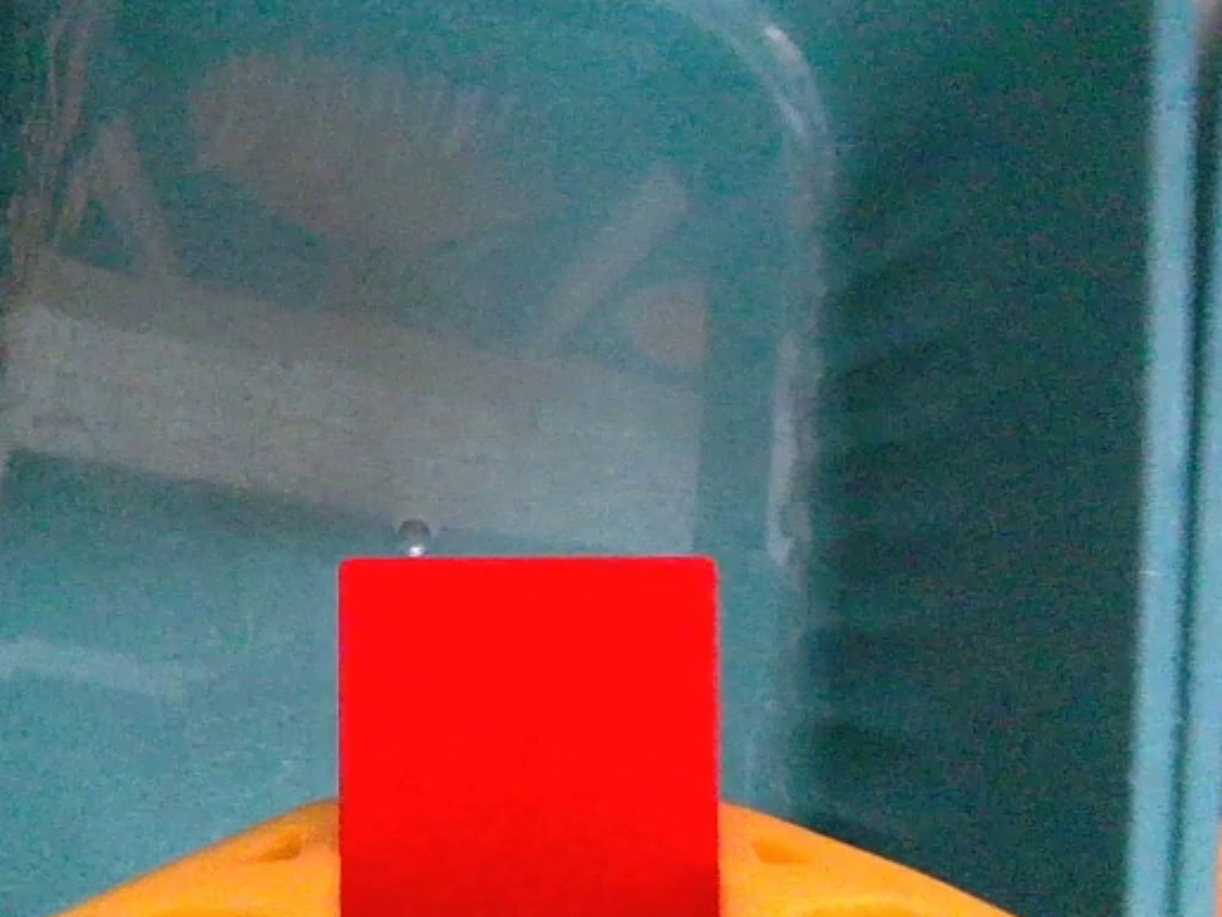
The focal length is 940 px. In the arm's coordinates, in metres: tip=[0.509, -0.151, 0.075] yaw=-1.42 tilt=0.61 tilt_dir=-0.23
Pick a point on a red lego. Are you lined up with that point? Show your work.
Red lego: pixel (529, 797)
Where the gripper would land if lowered straight down: (418, 763)
Error right in the picture ≈ -0.005 m (measured in the arm's xy plane; from this camera angle, the point appears right of the landing spot)
Error up in the picture ≈ 0.011 m (measured in the arm's xy plane; from this camera angle, the point appears below the landing spot)
Picture right, in the arm's axes = (cos(yaw), sin(yaw)) = (cos(-1.42), sin(-1.42)) = (0.150, -0.989)
Picture up, in the arm's axes = (-sin(yaw), cos(yaw)) = (0.989, 0.150)
Move = error right × picture right + error up × picture up = -0.005 × (0.150, -0.989) + 0.011 × (0.989, 0.150) = (0.010, 0.007) m
Goal = tip + move = (0.509, -0.151) + (0.010, 0.007) = (0.519, -0.144) m
Distance to move = √(0.010² + 0.007²) = 0.012 m
Lined up (within 0.02 m)? 0.012 < 0.02, so yes
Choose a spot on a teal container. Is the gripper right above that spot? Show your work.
Teal container: pixel (979, 536)
Where the gripper would land if lowered straight down: (418, 763)
Error right in the picture ≈ 0.074 m
Error up in the picture ≈ 0.035 m
Picture right, in the arm's axes = (cos(yaw), sin(yaw)) = (cos(-1.42), sin(-1.42)) = (0.150, -0.989)
Picture up, in the arm's axes = (-sin(yaw), cos(yaw)) = (0.989, 0.150)
Move = error right × picture right + error up × picture up = 0.074 × (0.150, -0.989) + 0.035 × (0.989, 0.150) = (0.046, -0.068) m
Goal = tip + move = (0.509, -0.151) + (0.046, -0.068) = (0.555, -0.219) m
Distance to move = √(0.046² + (-0.068)²) = 0.082 m
Lined up (within 0.02 m)? 0.082 ≥ 0.02, so no
